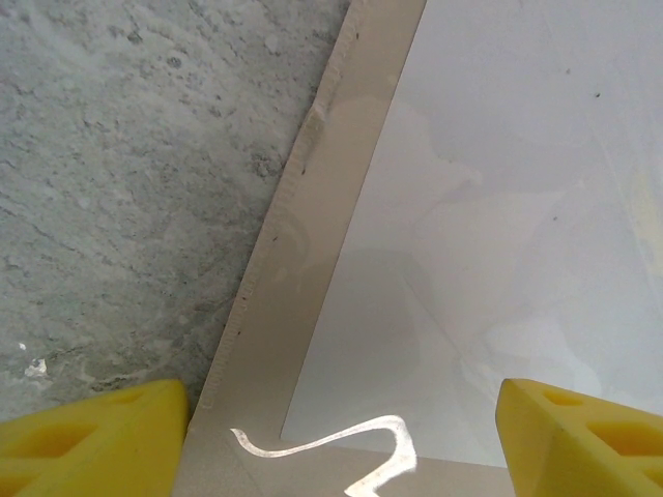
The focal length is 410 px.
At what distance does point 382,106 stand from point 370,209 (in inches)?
0.98

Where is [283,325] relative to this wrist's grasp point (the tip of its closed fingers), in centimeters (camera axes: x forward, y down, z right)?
(0.5, -1.7, -1.4)

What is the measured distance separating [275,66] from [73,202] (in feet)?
0.167

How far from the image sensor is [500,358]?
112 millimetres

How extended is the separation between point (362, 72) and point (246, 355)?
72mm

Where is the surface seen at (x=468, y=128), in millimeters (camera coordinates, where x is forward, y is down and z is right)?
(103, -31, 34)

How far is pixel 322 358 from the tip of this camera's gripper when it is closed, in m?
0.012

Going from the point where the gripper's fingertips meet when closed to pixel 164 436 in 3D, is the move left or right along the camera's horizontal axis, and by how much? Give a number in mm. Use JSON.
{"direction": "left", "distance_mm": 36}

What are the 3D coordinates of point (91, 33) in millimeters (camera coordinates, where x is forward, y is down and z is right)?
(78, -42, -48)

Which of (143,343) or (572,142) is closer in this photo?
(143,343)

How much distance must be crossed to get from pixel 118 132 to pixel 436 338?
8.8cm

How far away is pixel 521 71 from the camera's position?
0.107 meters

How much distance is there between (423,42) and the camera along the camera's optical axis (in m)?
0.098

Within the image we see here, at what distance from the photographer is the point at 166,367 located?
92 millimetres

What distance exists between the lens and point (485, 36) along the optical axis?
103 millimetres

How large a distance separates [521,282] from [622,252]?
37 mm

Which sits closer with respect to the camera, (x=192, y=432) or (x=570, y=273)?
(x=192, y=432)

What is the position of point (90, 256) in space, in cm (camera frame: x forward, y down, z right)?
(8.4, 0.1, -5.1)

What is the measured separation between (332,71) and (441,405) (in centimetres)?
8.9

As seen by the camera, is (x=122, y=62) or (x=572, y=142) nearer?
(x=122, y=62)

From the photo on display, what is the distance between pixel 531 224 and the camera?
109mm

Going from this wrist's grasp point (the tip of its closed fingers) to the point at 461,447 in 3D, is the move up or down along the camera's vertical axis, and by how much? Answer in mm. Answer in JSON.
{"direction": "down", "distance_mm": 21}

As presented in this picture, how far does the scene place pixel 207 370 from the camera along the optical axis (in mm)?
95

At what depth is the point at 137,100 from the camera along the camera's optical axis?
0.269 feet

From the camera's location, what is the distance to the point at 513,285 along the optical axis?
0.110 m
